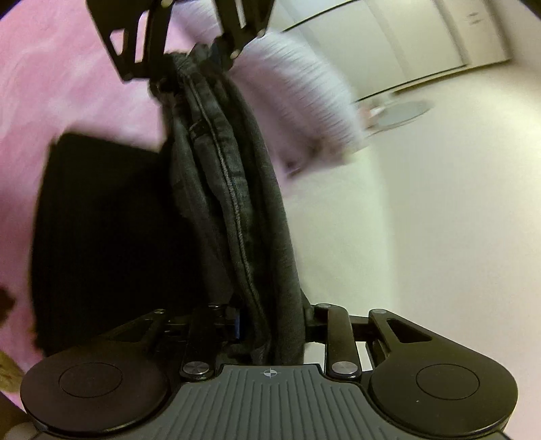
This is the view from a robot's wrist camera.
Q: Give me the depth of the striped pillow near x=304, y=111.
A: In this image, the depth of the striped pillow near x=304, y=111 is roughly 70.1 centimetres.
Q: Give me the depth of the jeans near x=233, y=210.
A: In this image, the depth of the jeans near x=233, y=210 is roughly 9.3 centimetres.
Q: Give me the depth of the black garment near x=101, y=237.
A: In this image, the depth of the black garment near x=101, y=237 is roughly 24.1 centimetres.
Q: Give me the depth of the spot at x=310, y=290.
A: In this image, the depth of the spot at x=310, y=290 is roughly 42.4 centimetres.
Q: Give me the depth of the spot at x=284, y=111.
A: In this image, the depth of the spot at x=284, y=111 is roughly 73.8 centimetres.
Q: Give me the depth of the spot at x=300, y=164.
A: In this image, the depth of the spot at x=300, y=164 is roughly 79.6 centimetres.
